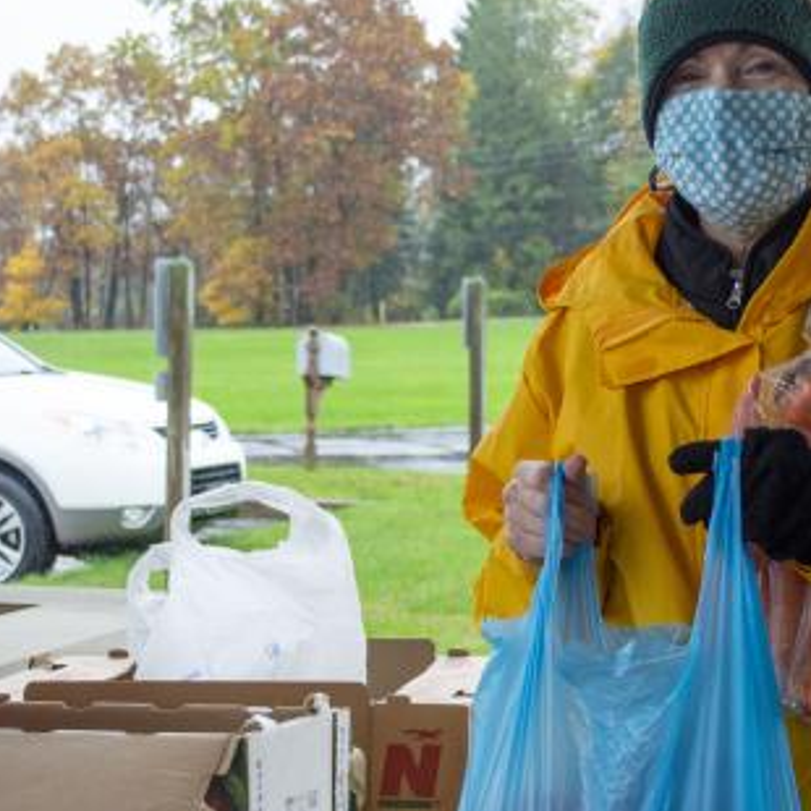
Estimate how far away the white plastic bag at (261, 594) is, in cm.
312.3
